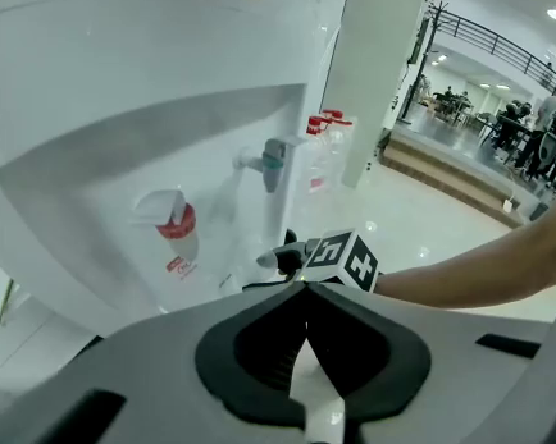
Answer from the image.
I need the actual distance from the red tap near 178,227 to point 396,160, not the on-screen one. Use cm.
198.1 centimetres
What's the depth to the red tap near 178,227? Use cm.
13.5 centimetres
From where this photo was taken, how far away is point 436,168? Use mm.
1574 millimetres
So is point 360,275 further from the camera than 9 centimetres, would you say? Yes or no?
yes
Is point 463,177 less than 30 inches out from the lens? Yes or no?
no
